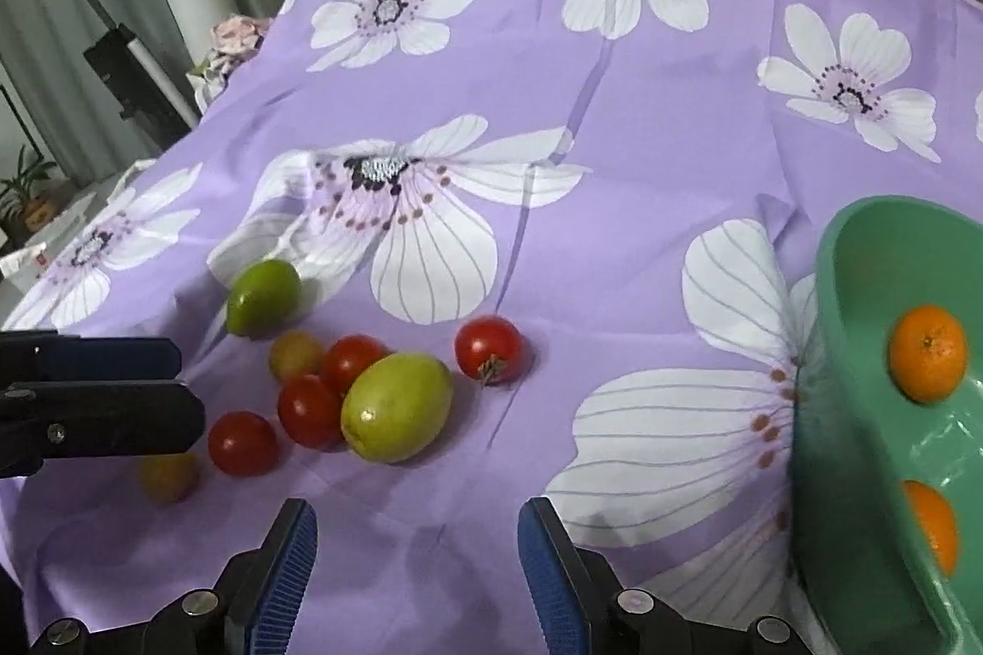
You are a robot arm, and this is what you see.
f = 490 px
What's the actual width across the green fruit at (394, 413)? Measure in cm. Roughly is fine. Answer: Maybe 3 cm.
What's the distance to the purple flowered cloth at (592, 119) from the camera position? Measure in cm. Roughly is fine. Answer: 30 cm, roughly.
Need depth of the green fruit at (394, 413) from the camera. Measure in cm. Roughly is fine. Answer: Approximately 16 cm.
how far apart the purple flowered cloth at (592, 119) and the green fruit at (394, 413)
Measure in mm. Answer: They're about 276 mm apart.
